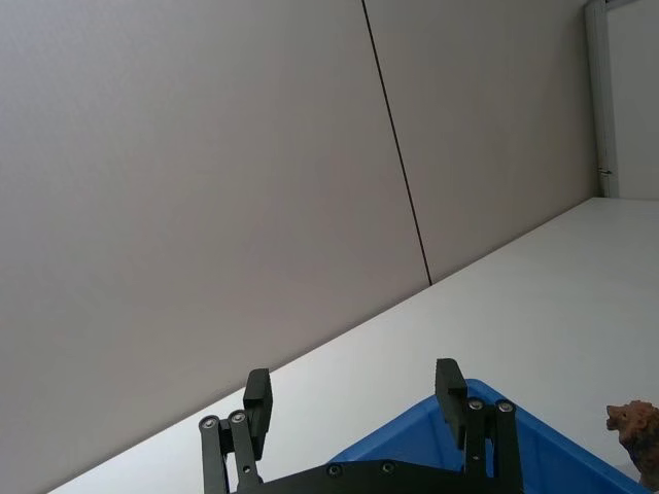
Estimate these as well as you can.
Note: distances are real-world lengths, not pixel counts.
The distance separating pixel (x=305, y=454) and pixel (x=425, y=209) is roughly 384 mm.
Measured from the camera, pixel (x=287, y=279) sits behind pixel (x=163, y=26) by 96 mm.
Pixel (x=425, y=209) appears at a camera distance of 622 mm.
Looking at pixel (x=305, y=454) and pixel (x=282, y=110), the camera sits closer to pixel (x=305, y=454).
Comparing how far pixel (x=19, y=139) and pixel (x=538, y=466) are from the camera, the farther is pixel (x=19, y=139).
